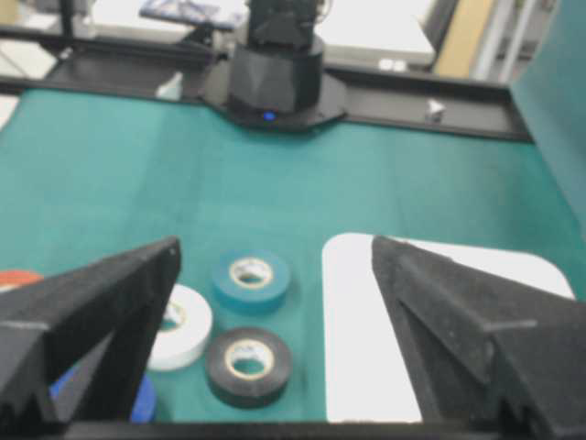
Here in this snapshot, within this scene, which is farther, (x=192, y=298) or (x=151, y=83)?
(x=151, y=83)

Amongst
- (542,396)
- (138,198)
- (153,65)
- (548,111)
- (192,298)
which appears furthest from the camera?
(153,65)

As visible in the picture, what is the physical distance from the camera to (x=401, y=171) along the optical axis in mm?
717

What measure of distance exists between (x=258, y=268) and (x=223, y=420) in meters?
0.147

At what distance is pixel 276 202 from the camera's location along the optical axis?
2.073ft

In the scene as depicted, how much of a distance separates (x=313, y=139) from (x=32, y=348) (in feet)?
2.241

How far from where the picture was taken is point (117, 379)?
0.121m

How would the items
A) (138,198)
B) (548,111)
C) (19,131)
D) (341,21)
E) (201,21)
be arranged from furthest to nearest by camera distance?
(341,21) → (201,21) → (548,111) → (19,131) → (138,198)

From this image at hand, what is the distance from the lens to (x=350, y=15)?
1.282m

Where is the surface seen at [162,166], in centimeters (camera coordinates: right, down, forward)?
(-14.1, -6.8, 65.5)

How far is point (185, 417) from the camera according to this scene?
41.9cm

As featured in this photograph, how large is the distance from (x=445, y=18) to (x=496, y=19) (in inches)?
14.41

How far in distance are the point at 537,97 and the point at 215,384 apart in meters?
0.645

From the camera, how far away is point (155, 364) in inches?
17.43

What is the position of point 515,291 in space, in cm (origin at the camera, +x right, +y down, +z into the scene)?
(3.9, 1.1, 10.2)

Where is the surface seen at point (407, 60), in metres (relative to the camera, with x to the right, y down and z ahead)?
(0.229, -0.326, 1.163)

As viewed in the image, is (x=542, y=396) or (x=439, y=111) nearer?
(x=542, y=396)

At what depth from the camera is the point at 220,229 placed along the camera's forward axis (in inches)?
22.98

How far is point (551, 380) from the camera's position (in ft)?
0.255

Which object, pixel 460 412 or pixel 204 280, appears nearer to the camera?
pixel 460 412

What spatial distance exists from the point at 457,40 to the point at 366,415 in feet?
8.236

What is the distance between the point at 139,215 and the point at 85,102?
243 mm

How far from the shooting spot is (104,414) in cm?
11.5
